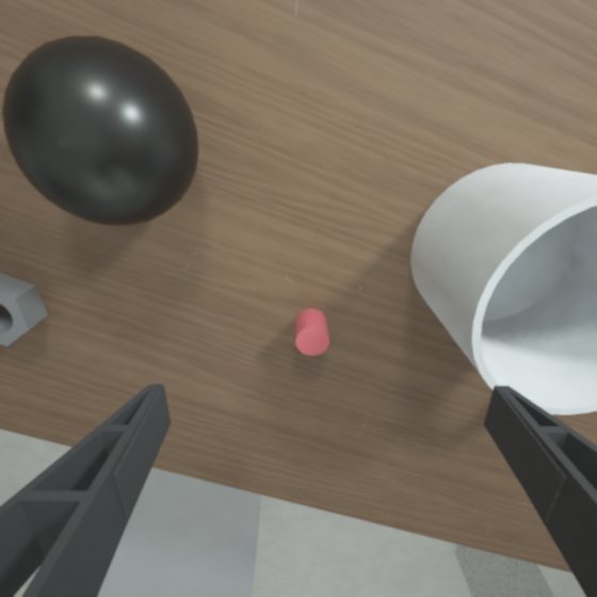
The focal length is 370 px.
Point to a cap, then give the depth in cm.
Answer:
(311, 332), 19.6 cm

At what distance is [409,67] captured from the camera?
164 millimetres

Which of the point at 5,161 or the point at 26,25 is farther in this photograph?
the point at 5,161

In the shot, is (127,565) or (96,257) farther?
(127,565)

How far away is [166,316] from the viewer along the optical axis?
0.708ft

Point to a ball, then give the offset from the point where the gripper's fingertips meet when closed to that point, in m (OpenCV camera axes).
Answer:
(100, 130), offset (-0.072, -0.088, -0.009)

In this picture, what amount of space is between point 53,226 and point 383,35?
18.4 cm

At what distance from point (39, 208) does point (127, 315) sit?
0.229 ft

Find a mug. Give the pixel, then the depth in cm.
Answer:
(534, 289), 20.6 cm

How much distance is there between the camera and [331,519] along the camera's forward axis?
1.711m

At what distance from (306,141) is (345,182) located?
0.028m

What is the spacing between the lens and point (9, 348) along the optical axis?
0.736 feet

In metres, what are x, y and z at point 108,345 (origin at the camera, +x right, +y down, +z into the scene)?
(-0.115, 0.029, 0.224)

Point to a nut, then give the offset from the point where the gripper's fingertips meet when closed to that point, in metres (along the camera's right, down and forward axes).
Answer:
(20, 308), offset (-0.156, -0.031, 0.070)

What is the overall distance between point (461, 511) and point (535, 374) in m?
0.181

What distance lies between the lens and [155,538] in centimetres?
123.4

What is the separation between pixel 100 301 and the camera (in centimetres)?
21.2

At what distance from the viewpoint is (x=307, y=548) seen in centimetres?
180.0

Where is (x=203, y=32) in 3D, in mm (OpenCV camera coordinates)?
(-41, -114, 159)

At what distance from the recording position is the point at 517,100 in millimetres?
170

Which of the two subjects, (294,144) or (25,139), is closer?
(25,139)
